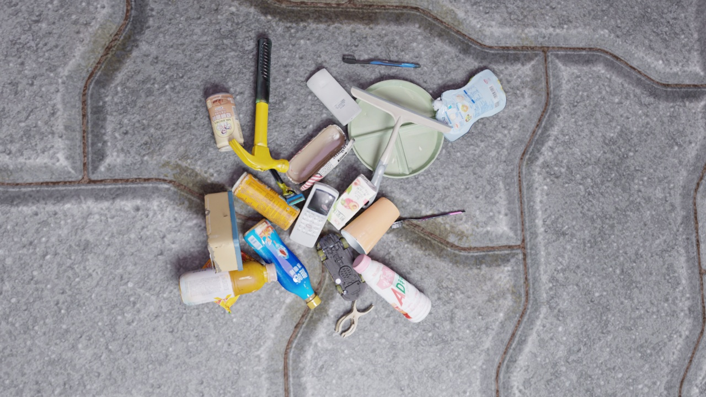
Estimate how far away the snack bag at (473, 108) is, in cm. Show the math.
Endpoints: (436, 119), (500, 83)
Physical span ≈ 17.3 cm
Apparent span = √((500 - 436)² + (119 - 83)²) = 73 px
Focal length ≈ 510 px
Depth = focal length · physical span / apparent span = 510 · 17.3 / 73 = 120.9 cm
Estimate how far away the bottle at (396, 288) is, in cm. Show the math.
Endpoints: (357, 257), (427, 316)
Physical span ≈ 20.0 cm
Apparent span = √((427 - 357)² + (316 - 257)²) = 92 px
Depth = focal length · physical span / apparent span = 510 · 20.0 / 92 = 110.9 cm
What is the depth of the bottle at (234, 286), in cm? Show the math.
Endpoints: (179, 289), (276, 273)
Physical span ≈ 19.7 cm
Apparent span = √((276 - 179)² + (289 - 273)²) = 98 px
Depth = focal length · physical span / apparent span = 510 · 19.7 / 98 = 102.5 cm
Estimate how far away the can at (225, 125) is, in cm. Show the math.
Endpoints: (217, 93), (232, 150)
Physical span ≈ 12.5 cm
Apparent span = √((232 - 217)² + (150 - 93)²) = 59 px
Depth = focal length · physical span / apparent span = 510 · 12.5 / 59 = 108.1 cm
